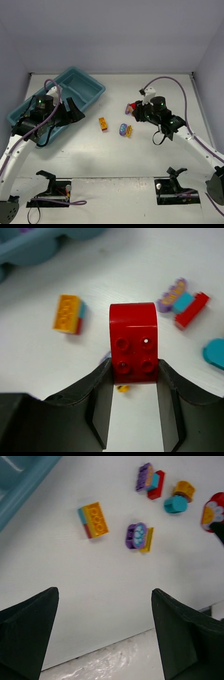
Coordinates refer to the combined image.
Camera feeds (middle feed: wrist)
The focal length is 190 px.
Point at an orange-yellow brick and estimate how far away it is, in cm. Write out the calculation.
Location: (69, 313)
Edge pixels: (64, 331), (70, 295)
Apparent size = √((70 - 64)² + (331 - 295)²) = 36 px
True size ≈ 6.3 cm
Depth = focal length · true size / apparent size = 190 · 6.3 / 36 = 33.2 cm
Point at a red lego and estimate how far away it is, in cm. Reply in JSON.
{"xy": [132, 342], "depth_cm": 12.4}
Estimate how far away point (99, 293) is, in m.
0.355
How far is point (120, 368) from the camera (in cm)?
12.8
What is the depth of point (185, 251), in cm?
34.6
